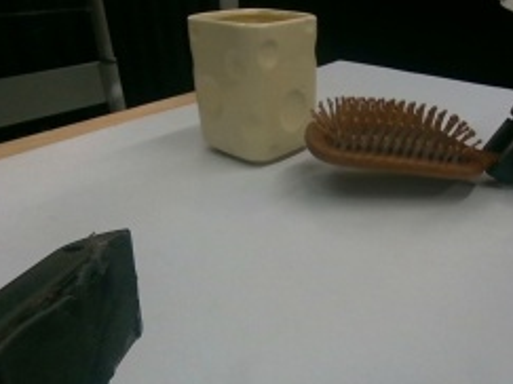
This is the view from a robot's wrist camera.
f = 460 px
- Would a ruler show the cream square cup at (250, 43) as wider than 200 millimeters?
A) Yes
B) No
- B)
